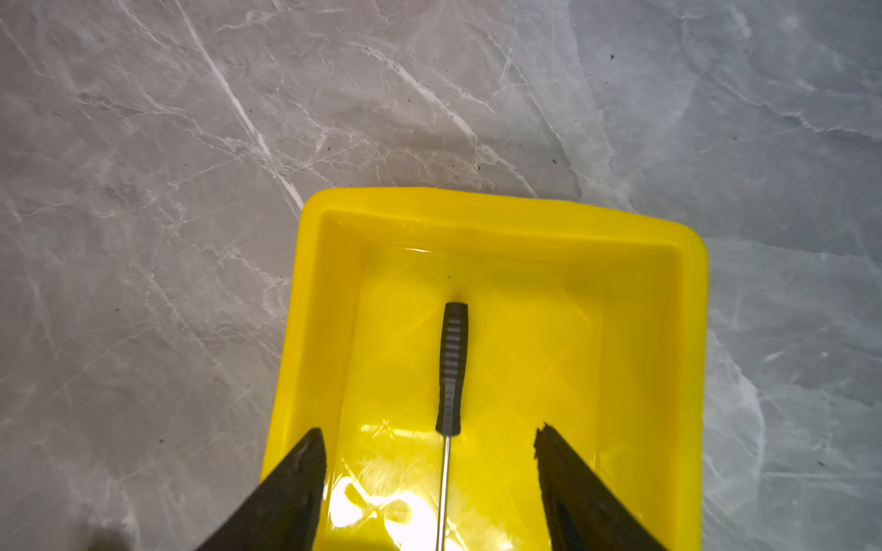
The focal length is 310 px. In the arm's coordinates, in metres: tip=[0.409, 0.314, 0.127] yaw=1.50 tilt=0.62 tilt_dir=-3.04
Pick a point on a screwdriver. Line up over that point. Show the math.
Screwdriver: at (454, 368)
Where the gripper would land: (448, 379)
Offset right in the image ~ 0.004 m
Offset up in the image ~ 0.006 m
Image right, in the arm's axes = (cos(yaw), sin(yaw)) = (cos(1.50), sin(1.50)) = (0.071, 0.997)
Image up, in the arm's axes = (-sin(yaw), cos(yaw)) = (-0.997, 0.071)
Move = offset right * image right + offset up * image up = 0.004 * (0.071, 0.997) + 0.006 * (-0.997, 0.071) = (-0.006, 0.004) m
Target = tip + move = (0.409, 0.314) + (-0.006, 0.004) = (0.403, 0.318) m
Distance to move = sqrt((-0.006)**2 + 0.004**2) = 0.007 m
Lined up before moving (within 0.02 m)? 0.007 < 0.02, so yes
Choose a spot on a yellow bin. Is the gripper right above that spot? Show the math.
Yellow bin: at (477, 205)
Where the gripper would land: (448, 379)
Offset right in the image ~ 0.018 m
Offset up in the image ~ 0.084 m
Image right, in the arm's axes = (cos(yaw), sin(yaw)) = (cos(1.50), sin(1.50)) = (0.071, 0.997)
Image up, in the arm's axes = (-sin(yaw), cos(yaw)) = (-0.997, 0.071)
Move = offset right * image right + offset up * image up = 0.018 * (0.071, 0.997) + 0.084 * (-0.997, 0.071) = (-0.082, 0.024) m
Target = tip + move = (0.409, 0.314) + (-0.082, 0.024) = (0.327, 0.338) m
Distance to move = sqrt((-0.082)**2 + 0.024**2) = 0.085 m
Lined up (within 0.02 m)? 0.085 >= 0.02, so no
